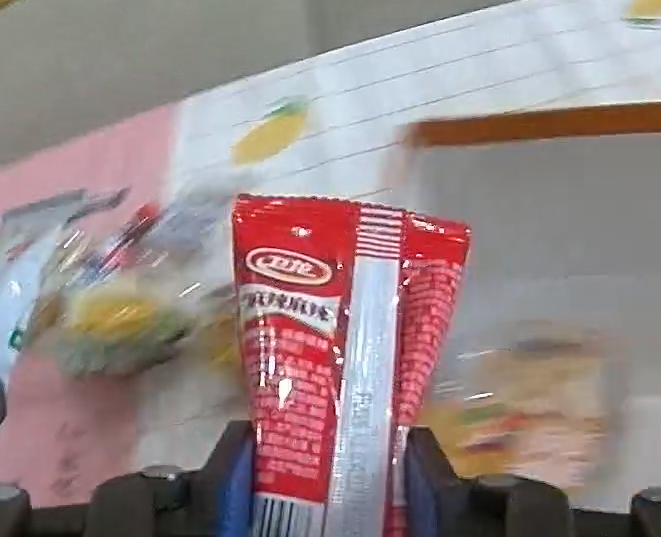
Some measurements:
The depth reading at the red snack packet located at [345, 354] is 140 mm.
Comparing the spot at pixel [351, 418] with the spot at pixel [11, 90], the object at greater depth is the spot at pixel [11, 90].
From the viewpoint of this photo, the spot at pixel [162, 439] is 408 mm away.
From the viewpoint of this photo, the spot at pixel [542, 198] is 355 mm away.
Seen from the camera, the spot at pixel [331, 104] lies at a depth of 584 mm.
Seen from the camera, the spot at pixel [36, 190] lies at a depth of 638 mm.
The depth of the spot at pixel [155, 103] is 691 mm.
